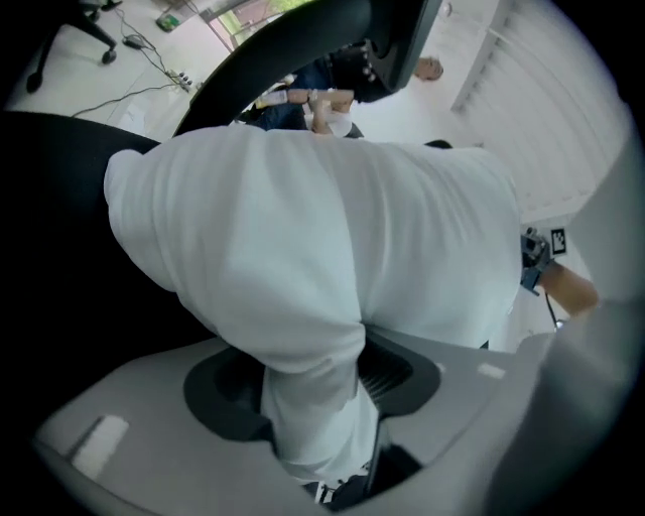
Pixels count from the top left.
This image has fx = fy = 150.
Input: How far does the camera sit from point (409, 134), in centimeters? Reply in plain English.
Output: From the lens, point (409, 134) is about 143.5 cm away.
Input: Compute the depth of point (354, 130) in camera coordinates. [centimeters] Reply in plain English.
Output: From the viewpoint of this photo, point (354, 130) is 124.4 cm away.
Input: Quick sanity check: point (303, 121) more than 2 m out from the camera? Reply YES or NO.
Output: NO
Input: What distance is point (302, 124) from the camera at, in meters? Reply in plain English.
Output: From the lens, point (302, 124) is about 0.990 m away.
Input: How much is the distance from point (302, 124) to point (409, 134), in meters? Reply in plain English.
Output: Point (302, 124) and point (409, 134) sit about 1.408 m from each other.
